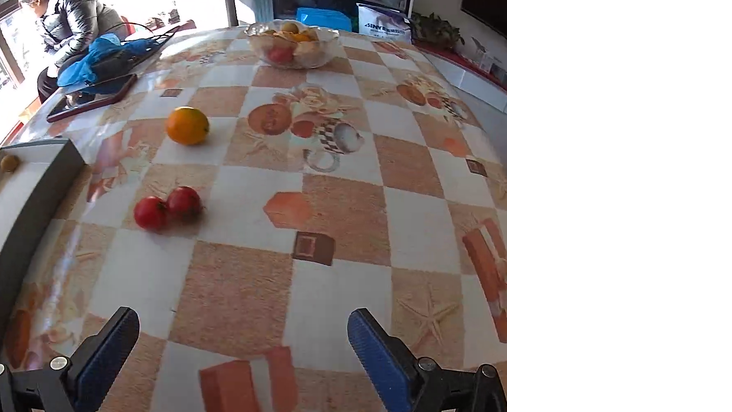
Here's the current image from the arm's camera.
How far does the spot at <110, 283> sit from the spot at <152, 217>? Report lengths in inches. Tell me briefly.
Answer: About 2.1 in, straight-line.
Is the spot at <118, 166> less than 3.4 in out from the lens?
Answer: no
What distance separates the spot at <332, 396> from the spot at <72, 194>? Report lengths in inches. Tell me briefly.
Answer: Roughly 10.1 in in a straight line.
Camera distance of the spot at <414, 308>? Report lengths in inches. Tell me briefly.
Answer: Maybe 4.8 in.
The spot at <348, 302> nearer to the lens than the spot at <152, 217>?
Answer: yes
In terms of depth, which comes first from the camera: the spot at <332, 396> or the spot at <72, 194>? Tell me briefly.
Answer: The spot at <332, 396> is closer.
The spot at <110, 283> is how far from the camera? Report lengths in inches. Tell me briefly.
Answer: Roughly 5.6 in.
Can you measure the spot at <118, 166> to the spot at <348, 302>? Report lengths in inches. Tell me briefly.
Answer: I get 8.4 in.
